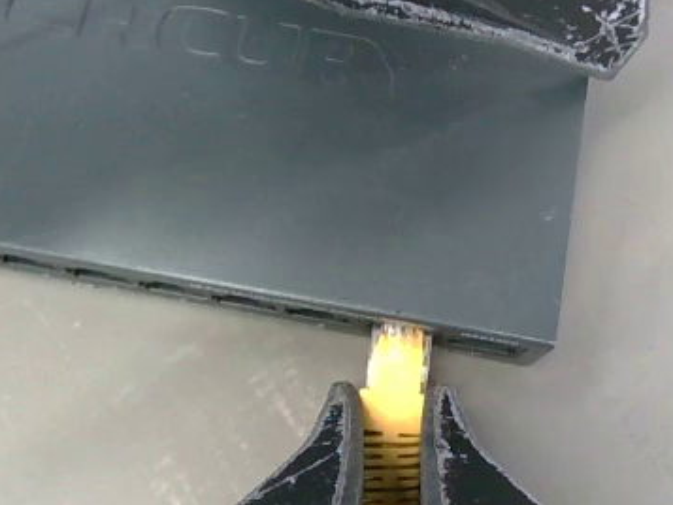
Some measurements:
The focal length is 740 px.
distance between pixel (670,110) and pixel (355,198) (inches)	3.3
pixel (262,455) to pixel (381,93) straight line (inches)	3.0
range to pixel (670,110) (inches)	6.7
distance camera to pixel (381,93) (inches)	5.8
